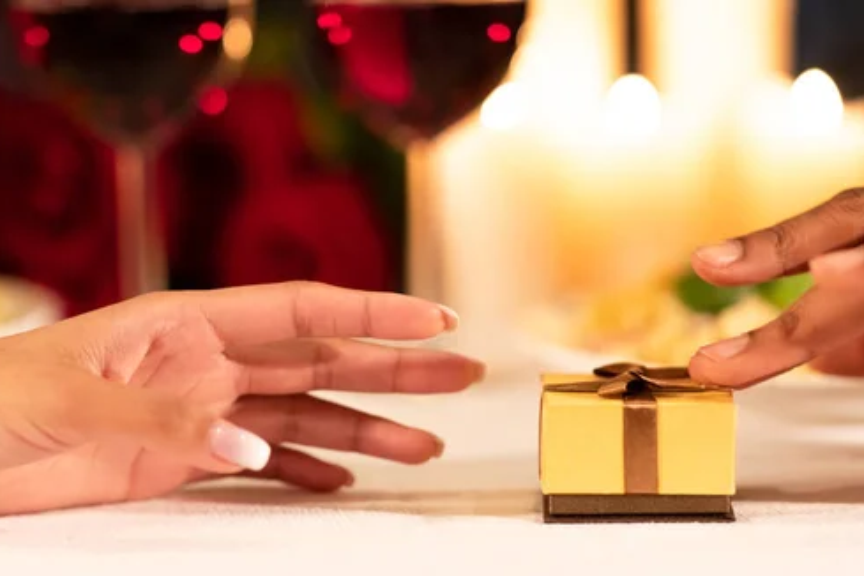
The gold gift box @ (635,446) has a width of 5.5 cm.
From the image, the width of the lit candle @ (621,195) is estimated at 7.2 cm.
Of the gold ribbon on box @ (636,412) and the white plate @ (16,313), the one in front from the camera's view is the gold ribbon on box.
